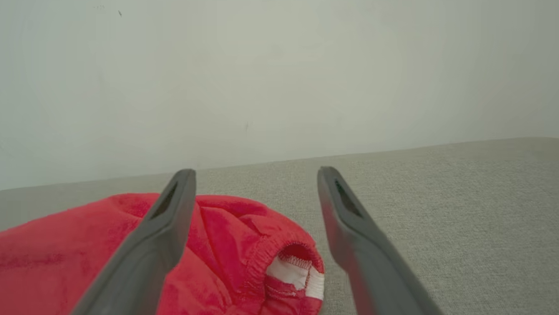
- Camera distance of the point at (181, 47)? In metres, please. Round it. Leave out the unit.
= 0.55
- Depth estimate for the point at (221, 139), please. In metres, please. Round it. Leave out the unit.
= 0.62
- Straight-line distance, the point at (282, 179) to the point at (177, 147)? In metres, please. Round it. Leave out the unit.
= 0.33
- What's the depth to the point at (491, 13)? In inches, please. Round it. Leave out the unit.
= 20
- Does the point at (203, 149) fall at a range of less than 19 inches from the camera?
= No
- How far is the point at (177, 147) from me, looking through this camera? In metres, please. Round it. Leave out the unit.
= 0.64
